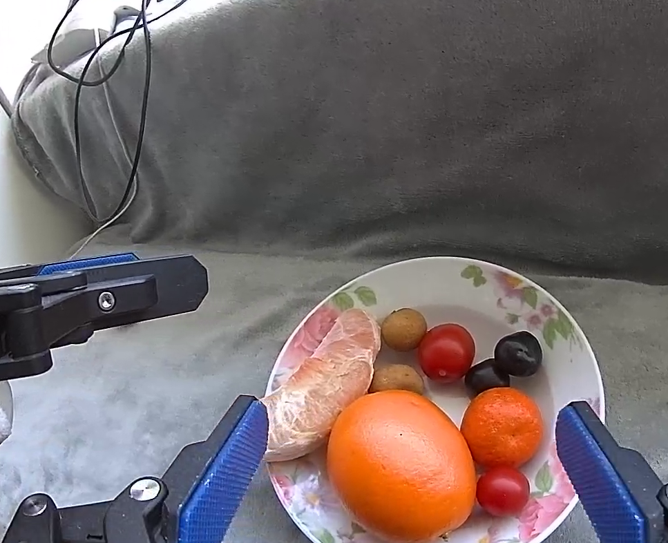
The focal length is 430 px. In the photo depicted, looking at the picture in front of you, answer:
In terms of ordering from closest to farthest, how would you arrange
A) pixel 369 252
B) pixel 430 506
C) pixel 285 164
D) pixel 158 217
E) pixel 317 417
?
pixel 430 506
pixel 317 417
pixel 285 164
pixel 369 252
pixel 158 217

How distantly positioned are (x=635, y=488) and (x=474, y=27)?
0.197 meters

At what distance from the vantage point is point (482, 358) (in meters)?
0.225

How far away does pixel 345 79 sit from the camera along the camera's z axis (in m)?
0.225

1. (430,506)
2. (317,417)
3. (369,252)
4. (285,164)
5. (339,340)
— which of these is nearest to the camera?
(430,506)

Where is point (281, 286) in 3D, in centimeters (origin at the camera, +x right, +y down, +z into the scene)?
(-3.9, 1.1, 31.3)

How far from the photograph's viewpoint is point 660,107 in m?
0.153

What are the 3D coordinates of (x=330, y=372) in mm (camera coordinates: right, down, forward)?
(-2, 51, 213)

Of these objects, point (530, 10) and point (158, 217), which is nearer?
point (530, 10)

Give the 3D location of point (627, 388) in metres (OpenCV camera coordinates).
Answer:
(0.159, 0.064, 0.187)

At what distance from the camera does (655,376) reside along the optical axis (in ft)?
0.599

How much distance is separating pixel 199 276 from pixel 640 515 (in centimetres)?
13.7

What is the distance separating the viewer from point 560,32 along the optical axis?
15.3cm

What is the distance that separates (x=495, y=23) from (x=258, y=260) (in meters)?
0.244

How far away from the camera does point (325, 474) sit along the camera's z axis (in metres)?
0.206

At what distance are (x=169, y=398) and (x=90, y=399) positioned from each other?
0.321 feet

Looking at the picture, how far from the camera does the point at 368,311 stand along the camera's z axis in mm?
254

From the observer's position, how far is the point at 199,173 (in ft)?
1.128

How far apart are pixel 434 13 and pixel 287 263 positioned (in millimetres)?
208

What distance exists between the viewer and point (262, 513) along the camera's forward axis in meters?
0.218

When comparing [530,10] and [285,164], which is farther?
[285,164]

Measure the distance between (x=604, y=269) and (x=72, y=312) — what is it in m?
0.282

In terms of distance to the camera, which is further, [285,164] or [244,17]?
[285,164]
